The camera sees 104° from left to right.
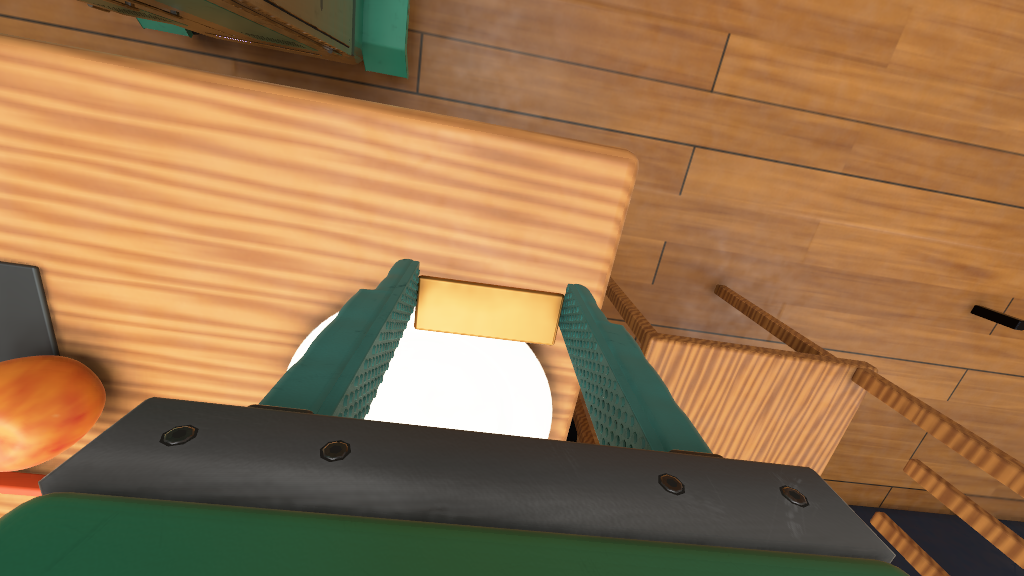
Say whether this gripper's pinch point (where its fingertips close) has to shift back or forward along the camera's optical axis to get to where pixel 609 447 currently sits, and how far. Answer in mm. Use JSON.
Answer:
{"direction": "back", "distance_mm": 129}

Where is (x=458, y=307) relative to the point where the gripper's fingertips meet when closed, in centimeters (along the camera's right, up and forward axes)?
(-1.7, -0.7, -0.2)

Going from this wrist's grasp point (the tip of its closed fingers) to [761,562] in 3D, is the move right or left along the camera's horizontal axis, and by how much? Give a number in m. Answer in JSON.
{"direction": "right", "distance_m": 0.047}

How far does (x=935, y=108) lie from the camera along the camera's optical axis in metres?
1.060

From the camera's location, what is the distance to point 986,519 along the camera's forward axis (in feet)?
1.882

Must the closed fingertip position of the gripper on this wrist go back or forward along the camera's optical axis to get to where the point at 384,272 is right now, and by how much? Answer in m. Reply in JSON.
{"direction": "forward", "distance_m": 0.151}

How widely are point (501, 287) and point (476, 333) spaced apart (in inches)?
1.12

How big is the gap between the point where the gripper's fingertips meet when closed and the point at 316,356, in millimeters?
108

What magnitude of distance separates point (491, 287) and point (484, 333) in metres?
0.026

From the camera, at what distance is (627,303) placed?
905 mm

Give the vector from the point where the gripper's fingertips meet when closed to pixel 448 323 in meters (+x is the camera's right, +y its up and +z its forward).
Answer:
(-0.022, -0.015, 0.001)

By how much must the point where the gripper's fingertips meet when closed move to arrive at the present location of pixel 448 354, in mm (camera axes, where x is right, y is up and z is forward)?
(-50, -60, 178)

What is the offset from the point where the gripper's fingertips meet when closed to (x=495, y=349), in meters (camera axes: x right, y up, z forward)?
(-0.005, -0.054, 0.168)

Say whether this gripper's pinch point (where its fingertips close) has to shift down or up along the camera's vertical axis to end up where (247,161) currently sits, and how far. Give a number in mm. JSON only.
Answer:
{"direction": "up", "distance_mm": 103}

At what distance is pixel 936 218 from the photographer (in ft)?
3.829

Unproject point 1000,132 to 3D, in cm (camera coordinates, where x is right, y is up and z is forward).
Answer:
(131.2, 41.8, 109.0)

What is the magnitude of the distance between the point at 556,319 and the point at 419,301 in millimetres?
71

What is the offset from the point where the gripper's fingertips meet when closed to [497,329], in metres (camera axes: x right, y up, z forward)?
(0.003, -0.019, 0.004)

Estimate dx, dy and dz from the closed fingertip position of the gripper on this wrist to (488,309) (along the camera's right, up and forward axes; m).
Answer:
(-0.002, -0.008, -0.001)

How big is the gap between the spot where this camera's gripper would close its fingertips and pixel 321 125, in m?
0.217
